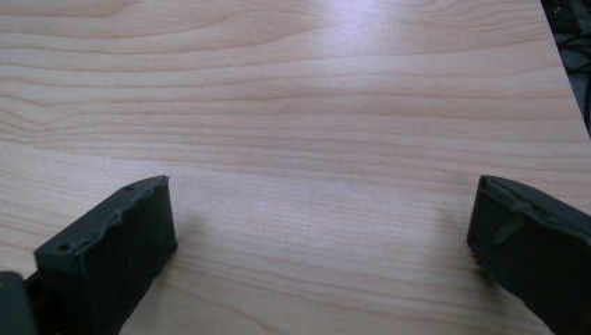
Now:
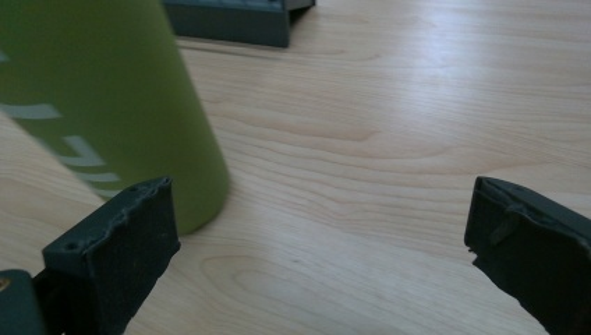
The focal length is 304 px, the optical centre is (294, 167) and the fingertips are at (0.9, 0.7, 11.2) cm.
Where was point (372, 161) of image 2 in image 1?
[115, 42]
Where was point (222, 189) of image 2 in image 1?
out of view
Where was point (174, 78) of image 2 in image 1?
out of view
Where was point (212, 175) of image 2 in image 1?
out of view
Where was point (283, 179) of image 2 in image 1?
out of view
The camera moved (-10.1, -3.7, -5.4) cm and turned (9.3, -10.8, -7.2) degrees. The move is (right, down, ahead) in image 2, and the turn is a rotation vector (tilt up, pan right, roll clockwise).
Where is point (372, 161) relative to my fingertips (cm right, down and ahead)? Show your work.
Match in image 1: (115, 42)
Lens distortion: small
With the camera's turn undone = (115, 42) rotated by (-9.3, 10.8, 7.2) degrees = (204, 89)
Parallax in x = 204 - 372 = -168 px
Pixels from centre = 204 - 294 = -90 px
Depth = (focal length · move right - pixels from centre · move ahead) / parallax = (304 · (-10.1) - (-90) · (-5.4)) / (-168) = (-3070.4 - 486) / (-168) = -3556.4 / (-168) = 21.2 cm
Right of the camera = (x - centre x) · depth / focal length = (372 - 294) · 21.2 / 304 = 5.4 cm
Down from the camera = (y - centre y) · depth / focal length = (161 - 167) · 21.2 / 304 = -0.4 cm
Offset = (right, down, depth) - fingertips = (5.4, -0.4, 21.2) - (0.9, 0.7, 11.2) = (4.5, -1.1, 10.0) cm
Between the fingers? no
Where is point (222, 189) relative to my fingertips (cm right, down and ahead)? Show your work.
Match in image 1: out of view, so can't triangulate
Estimated depth ≈ 18.9 cm
Right of the camera = (x - centre x) · depth / focal length = (222 - 294) · 18.9 / 304 = -4.5 cm
Down from the camera = (y - centre y) · depth / focal length = (189 - 167) · 18.9 / 304 = 1.4 cm
Offset = (right, down, depth) - fingertips = (-4.5, 1.4, 18.9) - (0.9, 0.7, 11.2) = (-5.4, 0.7, 7.7) cm
Between the fingers? no
